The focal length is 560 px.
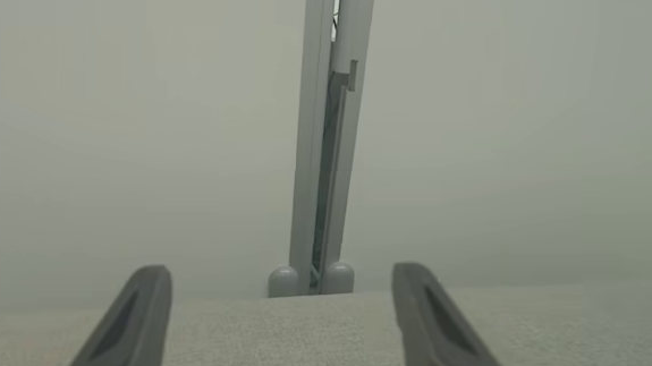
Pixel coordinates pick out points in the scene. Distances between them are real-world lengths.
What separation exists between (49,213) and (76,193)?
4.1cm

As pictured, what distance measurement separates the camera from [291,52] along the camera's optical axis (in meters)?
0.620

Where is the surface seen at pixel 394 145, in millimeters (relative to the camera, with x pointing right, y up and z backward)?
(84, 44, -693)

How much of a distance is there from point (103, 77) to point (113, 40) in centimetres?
4.0

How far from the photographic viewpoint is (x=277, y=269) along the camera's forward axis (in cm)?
70.9

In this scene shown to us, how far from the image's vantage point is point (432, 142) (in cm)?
70.1

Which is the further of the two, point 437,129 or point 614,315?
point 437,129

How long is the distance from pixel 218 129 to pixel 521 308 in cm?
37.1

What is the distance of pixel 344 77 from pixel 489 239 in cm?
30.8

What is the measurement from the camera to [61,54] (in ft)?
1.848

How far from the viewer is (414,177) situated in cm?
71.3

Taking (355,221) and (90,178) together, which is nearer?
(90,178)

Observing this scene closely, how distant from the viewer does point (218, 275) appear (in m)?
0.692

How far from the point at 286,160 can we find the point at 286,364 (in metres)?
0.354

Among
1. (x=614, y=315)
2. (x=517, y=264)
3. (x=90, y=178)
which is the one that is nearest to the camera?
(x=614, y=315)

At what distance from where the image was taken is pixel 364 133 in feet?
2.234

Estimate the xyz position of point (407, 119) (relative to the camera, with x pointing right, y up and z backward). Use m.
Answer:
(0.098, 0.075, -0.685)

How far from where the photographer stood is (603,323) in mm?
421

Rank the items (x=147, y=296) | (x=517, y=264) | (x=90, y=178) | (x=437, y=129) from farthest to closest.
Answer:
(x=517, y=264) > (x=437, y=129) > (x=90, y=178) > (x=147, y=296)

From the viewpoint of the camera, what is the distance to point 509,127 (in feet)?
2.346

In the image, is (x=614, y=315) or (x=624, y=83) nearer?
(x=614, y=315)

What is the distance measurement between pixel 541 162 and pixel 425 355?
0.709 m

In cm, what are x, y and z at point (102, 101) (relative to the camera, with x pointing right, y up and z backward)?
(-23.8, 8.7, -58.8)
